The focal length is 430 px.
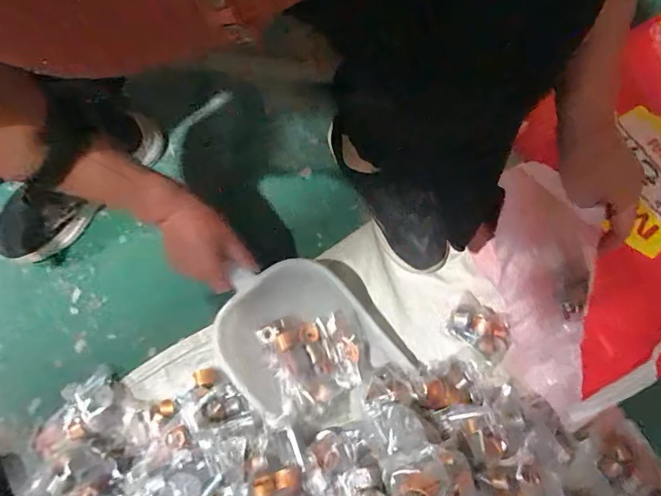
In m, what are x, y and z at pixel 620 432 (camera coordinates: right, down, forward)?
(0.386, 0.246, 0.509)

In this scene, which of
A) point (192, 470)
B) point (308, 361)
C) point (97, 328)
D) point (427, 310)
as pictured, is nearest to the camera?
point (192, 470)

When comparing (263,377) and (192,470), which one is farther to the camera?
(263,377)

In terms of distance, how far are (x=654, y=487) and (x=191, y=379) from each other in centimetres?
62.0

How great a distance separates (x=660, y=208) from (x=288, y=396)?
57.7cm

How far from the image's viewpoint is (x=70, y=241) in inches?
27.40

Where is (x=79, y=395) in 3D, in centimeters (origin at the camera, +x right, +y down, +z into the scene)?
(-32.2, 19.6, 60.9)

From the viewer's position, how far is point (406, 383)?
53.5 centimetres

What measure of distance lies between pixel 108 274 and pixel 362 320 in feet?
1.287

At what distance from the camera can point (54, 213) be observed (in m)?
0.663

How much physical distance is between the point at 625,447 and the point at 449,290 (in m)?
0.307

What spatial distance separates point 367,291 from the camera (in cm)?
61.7

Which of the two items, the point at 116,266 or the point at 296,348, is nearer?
the point at 296,348

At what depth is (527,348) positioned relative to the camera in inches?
21.45

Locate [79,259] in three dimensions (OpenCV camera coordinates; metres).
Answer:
(-0.362, 0.018, 0.694)

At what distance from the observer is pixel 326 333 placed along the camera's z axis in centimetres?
55.6

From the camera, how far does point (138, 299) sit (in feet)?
2.209

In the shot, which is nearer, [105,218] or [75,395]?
[75,395]

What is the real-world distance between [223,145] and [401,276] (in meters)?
0.362

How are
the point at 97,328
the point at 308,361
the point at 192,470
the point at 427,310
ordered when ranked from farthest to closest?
the point at 97,328 → the point at 427,310 → the point at 308,361 → the point at 192,470

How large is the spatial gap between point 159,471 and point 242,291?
21.0 centimetres

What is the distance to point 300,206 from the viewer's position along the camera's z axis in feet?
2.171

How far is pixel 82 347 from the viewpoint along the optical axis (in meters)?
0.660
